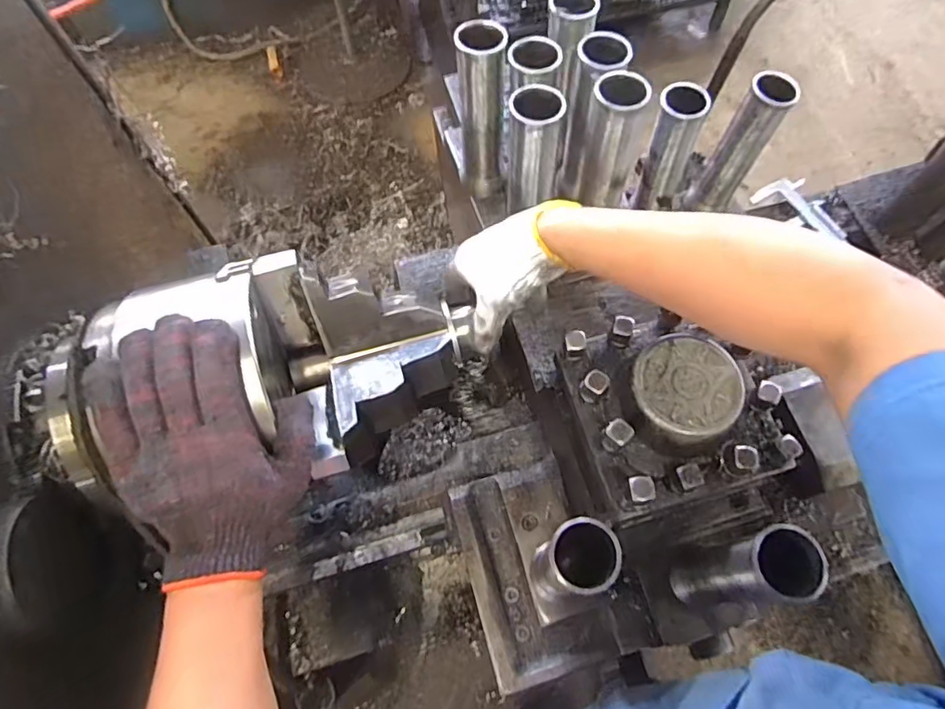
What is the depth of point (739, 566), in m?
0.446
